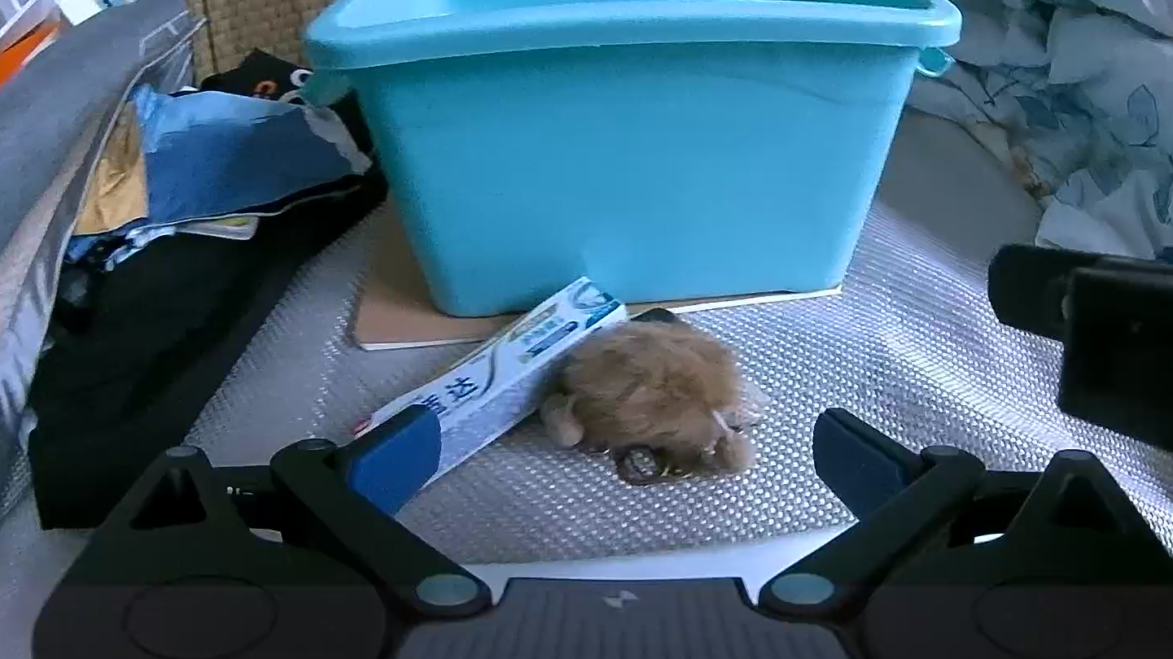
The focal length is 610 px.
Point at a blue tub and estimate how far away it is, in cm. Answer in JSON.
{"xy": [634, 144], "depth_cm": 22.8}
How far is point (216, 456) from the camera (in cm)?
22.1
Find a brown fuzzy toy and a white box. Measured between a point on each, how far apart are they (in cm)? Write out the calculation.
Brown fuzzy toy: pixel (651, 399), depth ~ 20.9 cm
White box: pixel (504, 380), depth ~ 22.4 cm
Difference across the image ~ 5.5 cm
Depth difference = 22.4 - 20.9 = 1.5 cm
Straight-line distance = sqrt(difference across the image**2 + depth difference**2) = sqrt(5.5**2 + 1.5**2) = 5.7 cm
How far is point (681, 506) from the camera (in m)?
0.21
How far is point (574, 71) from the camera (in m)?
0.20
